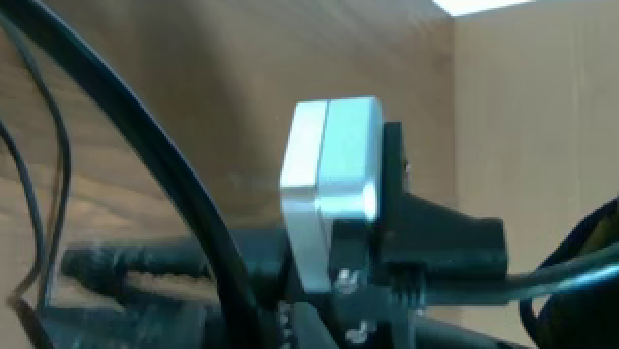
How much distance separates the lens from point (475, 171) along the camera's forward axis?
100.0 centimetres

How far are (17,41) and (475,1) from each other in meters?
0.76

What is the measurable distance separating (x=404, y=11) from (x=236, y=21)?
38.9 centimetres

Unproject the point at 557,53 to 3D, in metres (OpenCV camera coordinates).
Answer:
(0.347, -0.172, 0.952)

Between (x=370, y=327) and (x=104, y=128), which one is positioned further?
(x=104, y=128)

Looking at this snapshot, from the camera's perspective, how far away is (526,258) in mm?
950

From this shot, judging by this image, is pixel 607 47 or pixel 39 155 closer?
pixel 39 155

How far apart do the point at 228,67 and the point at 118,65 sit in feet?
0.42

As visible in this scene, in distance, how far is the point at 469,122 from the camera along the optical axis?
1.01 meters

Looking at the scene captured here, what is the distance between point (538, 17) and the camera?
38.15 inches

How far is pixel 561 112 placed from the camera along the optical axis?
0.94 meters

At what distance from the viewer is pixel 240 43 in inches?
22.63

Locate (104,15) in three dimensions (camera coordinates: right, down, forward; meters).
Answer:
(-0.143, -0.110, 0.440)

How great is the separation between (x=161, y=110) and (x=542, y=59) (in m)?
0.66

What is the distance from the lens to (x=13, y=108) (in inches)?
14.85

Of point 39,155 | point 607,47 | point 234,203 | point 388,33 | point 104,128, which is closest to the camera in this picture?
point 39,155

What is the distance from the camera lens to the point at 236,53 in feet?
1.86

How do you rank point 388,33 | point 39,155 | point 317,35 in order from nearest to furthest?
1. point 39,155
2. point 317,35
3. point 388,33

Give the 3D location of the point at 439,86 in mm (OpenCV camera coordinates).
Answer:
(188, -131, 982)

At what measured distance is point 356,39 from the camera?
76.7 centimetres

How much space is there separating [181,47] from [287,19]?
165mm

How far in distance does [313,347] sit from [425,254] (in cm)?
12.0

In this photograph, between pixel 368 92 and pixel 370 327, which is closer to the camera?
pixel 370 327
